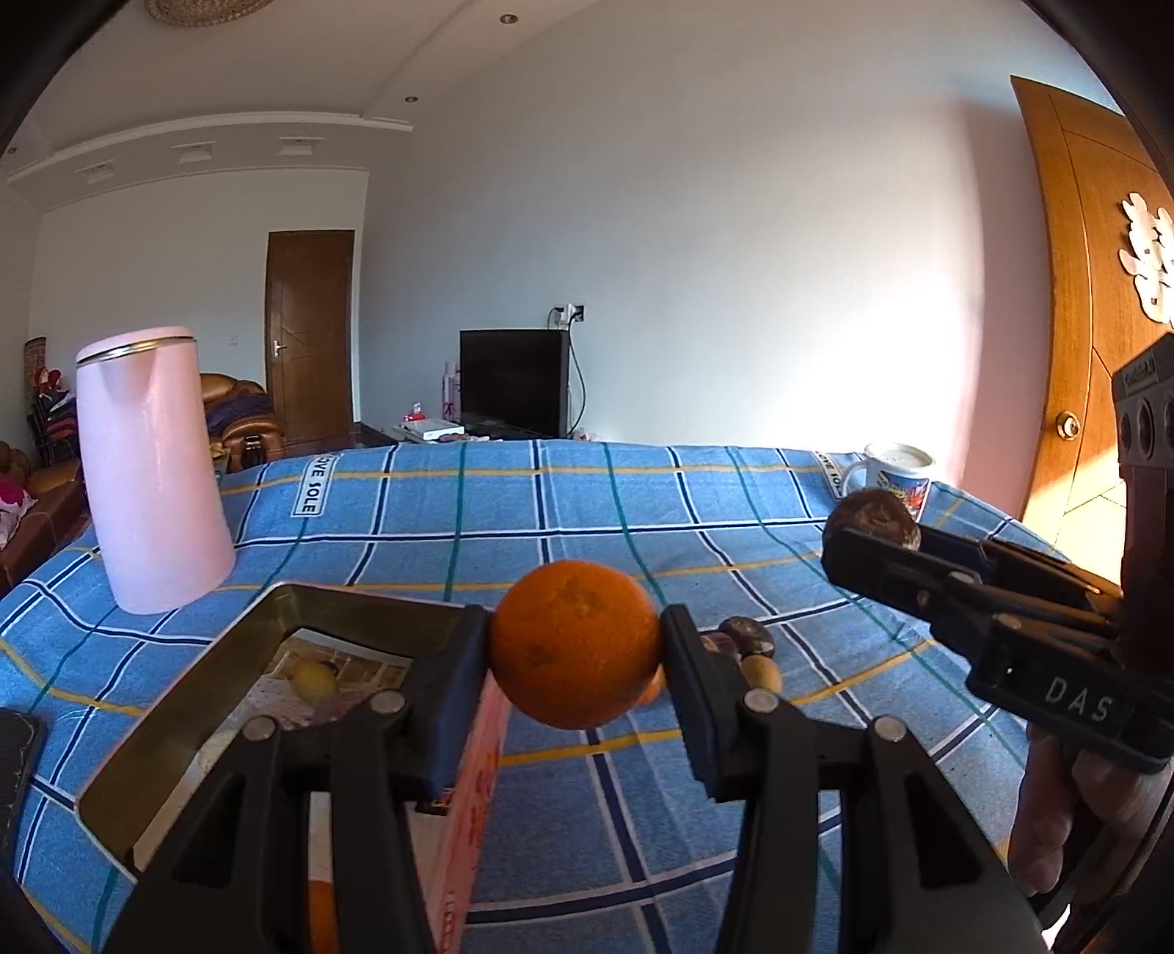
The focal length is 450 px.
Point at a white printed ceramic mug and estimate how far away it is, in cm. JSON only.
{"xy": [899, 468], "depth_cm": 40.3}
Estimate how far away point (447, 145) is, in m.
2.167
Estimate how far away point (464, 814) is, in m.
0.119
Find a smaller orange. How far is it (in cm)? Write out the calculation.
Location: (577, 627)
Opposite edges: (489, 644), (660, 644)
Span in pixels = 660 - 489 = 171 px
Physical span ≈ 4.2 cm
Depth = focal length × physical span / span in pixels = 450 × 4.2 / 171 = 11.1 cm
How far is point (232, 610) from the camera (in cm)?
25.6
